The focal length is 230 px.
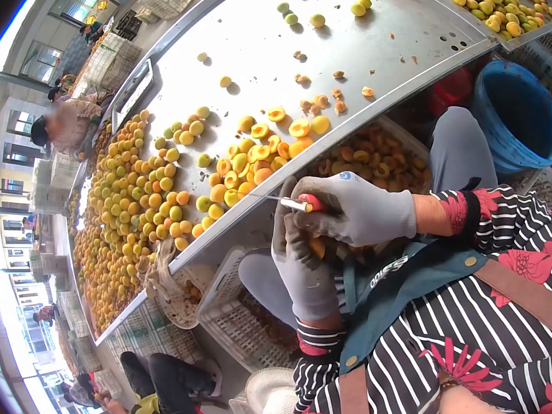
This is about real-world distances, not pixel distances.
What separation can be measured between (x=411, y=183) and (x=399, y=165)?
60 mm

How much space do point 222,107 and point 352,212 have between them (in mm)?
539

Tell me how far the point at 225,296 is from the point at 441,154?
0.85 metres

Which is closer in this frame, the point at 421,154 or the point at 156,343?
the point at 421,154

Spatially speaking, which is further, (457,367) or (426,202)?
(426,202)

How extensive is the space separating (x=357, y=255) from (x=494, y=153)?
0.52 metres

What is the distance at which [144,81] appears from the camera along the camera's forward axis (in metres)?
0.92

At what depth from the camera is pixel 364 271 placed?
46.9 centimetres

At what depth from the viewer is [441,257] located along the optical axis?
0.23 meters

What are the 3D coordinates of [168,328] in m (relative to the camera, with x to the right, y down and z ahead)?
(-0.621, 0.656, 1.055)

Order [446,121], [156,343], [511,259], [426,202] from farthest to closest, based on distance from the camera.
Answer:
[156,343], [446,121], [426,202], [511,259]

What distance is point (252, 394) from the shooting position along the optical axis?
2.052ft

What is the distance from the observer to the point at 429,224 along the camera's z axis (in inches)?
8.69

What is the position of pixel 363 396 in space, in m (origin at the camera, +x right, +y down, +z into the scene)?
(0.076, 0.184, 0.155)

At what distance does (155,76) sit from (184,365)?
1316mm

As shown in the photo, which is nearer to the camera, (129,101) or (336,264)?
(336,264)

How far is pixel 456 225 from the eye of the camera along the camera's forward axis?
209 millimetres

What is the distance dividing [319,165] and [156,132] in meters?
0.62

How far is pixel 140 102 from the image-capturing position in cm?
85.1

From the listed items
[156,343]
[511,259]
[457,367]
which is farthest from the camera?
[156,343]

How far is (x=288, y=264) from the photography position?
0.858ft

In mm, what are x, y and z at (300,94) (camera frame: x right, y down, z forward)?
(51, -272, 507)

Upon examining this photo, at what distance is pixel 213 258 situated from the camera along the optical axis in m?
1.12
